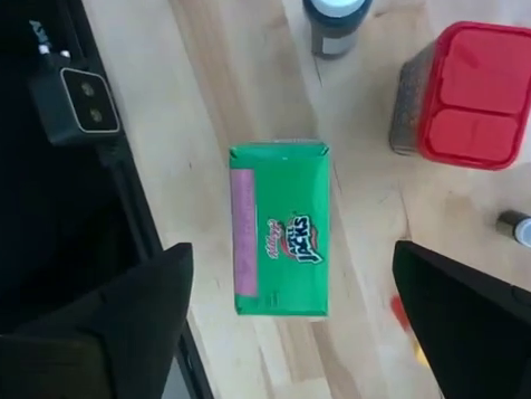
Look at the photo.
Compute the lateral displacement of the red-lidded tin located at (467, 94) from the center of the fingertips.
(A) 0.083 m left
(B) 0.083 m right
B
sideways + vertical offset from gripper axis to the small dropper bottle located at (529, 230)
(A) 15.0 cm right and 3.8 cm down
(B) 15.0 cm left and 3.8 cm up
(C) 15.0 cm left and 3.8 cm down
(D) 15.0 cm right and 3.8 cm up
A
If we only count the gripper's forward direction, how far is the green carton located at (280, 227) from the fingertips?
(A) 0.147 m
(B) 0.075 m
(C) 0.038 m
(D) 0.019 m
C
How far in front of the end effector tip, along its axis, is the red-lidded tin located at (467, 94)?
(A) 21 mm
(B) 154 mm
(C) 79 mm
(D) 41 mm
C
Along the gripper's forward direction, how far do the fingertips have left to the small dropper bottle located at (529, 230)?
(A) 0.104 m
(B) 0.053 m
A
